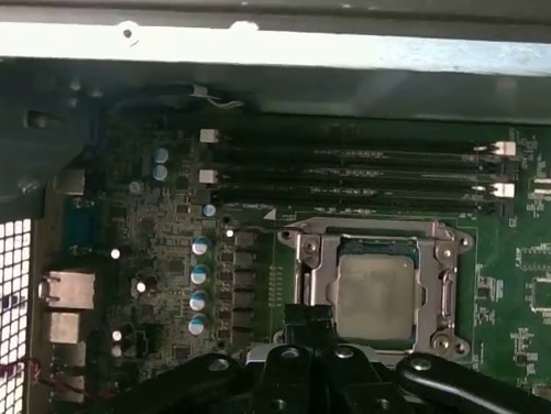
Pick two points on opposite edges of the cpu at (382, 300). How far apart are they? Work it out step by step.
Physical size ≈ 4.2 cm
Edge pixels: (332, 300), (416, 300)
Apparent size = 416 - 332 = 84 px
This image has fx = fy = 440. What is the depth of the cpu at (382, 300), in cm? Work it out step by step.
Distance = focal length * physical size / apparent size = 440 * 4.2 / 84 = 22.0 cm
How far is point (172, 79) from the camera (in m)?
0.176
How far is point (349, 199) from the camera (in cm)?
23.1
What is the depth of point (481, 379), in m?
0.100
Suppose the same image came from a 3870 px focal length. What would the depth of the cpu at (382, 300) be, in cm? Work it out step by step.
Distance = focal length * physical size / apparent size = 3870 * 4.2 / 84 = 193.5 cm
